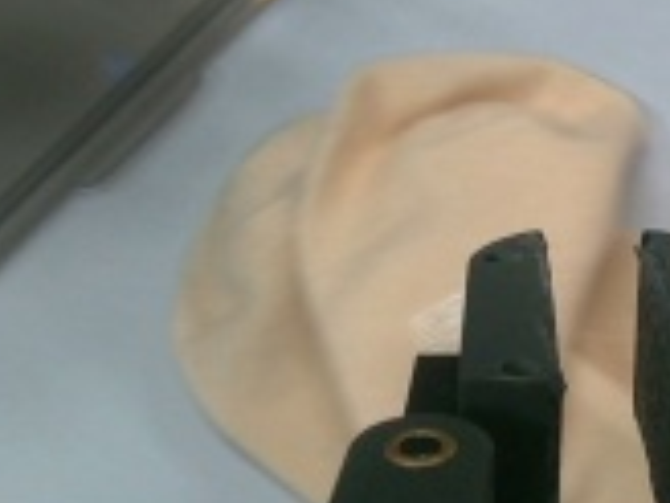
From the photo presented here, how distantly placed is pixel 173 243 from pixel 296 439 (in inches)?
2.50

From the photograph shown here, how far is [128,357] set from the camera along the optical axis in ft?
0.694

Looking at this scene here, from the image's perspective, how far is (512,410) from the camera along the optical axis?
0.073 metres

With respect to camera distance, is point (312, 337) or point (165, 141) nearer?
point (312, 337)

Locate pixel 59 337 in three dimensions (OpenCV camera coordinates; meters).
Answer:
(-0.062, 0.020, 0.223)

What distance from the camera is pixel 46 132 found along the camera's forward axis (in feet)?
0.835

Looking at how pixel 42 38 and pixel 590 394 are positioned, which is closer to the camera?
pixel 590 394

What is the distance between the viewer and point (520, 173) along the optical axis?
0.177 meters

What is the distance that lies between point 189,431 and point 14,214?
0.081 m

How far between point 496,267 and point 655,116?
110 millimetres

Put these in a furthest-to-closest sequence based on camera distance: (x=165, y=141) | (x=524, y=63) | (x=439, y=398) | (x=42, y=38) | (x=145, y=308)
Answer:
(x=42, y=38) → (x=165, y=141) → (x=145, y=308) → (x=524, y=63) → (x=439, y=398)

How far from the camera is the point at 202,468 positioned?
19.1 cm

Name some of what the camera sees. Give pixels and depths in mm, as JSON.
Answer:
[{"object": "sock", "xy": [410, 202], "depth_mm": 184}]

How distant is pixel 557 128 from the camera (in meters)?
0.181

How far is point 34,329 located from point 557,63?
137 millimetres

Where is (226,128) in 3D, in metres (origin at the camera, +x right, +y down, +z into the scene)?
(-0.026, -0.031, 0.233)

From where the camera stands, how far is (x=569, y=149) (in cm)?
17.6

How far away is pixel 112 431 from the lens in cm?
20.4
